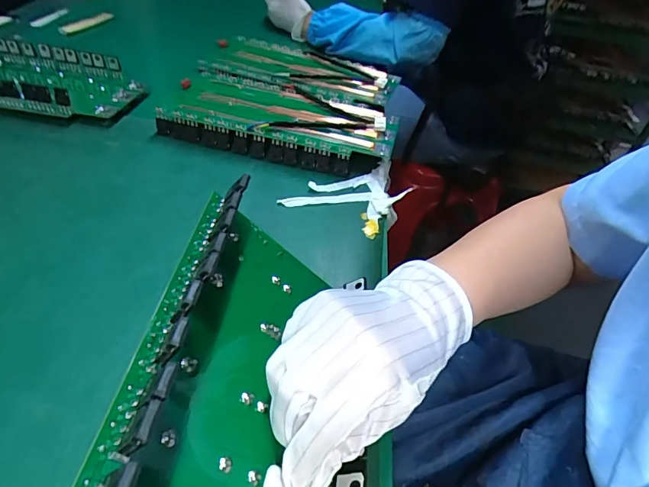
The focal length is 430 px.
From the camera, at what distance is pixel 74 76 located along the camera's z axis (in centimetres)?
60.4

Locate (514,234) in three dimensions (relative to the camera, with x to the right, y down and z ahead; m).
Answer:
(0.150, -0.007, 0.337)

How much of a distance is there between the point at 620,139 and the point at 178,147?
5.175 ft

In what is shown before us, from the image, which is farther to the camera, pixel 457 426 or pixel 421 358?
pixel 457 426

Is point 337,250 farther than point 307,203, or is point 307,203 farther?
point 307,203

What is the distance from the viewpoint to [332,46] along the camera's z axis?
2.529ft

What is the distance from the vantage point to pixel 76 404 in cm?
28.1

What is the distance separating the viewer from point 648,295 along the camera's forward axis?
0.898 ft

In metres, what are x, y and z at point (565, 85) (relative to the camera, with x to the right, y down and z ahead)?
(0.794, -0.522, 1.403)

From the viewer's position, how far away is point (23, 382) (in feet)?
0.939

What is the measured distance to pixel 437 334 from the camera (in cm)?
25.2

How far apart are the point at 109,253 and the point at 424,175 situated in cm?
77.2

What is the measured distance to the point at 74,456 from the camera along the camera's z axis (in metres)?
0.255

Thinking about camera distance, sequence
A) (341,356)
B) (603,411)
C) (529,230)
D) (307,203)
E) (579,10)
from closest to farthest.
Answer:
(341,356) → (603,411) → (529,230) → (307,203) → (579,10)

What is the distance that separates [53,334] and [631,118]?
173.1 centimetres

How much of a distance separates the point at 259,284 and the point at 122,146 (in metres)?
0.294

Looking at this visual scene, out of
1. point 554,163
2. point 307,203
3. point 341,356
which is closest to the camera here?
point 341,356

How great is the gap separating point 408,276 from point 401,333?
0.061 m

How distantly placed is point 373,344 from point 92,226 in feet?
1.010

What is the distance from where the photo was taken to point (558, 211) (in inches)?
13.93

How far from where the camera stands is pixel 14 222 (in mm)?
390

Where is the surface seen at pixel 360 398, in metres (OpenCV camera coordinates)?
(0.018, 0.077, 0.211)

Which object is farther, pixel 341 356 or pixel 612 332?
pixel 612 332
